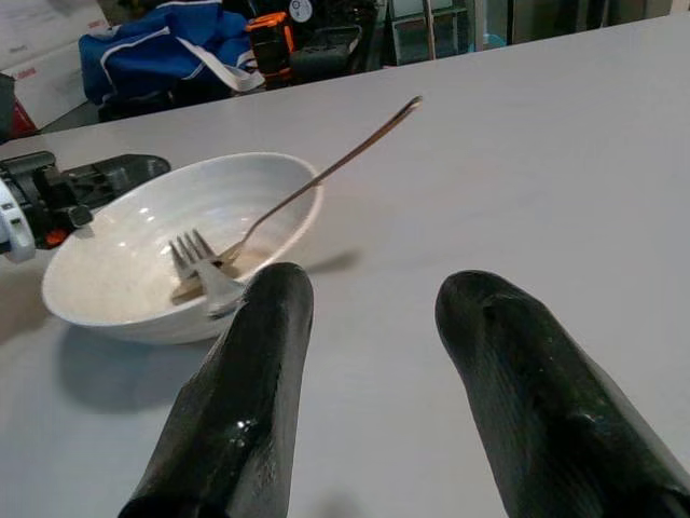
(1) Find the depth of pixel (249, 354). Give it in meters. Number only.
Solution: 0.065
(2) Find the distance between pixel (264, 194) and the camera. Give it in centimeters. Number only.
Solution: 30.0
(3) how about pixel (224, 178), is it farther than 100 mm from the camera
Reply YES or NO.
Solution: YES
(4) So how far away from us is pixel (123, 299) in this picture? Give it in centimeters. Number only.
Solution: 27.1
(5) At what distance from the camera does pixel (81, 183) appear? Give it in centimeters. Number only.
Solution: 31.0
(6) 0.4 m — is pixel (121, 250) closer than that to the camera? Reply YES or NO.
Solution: YES
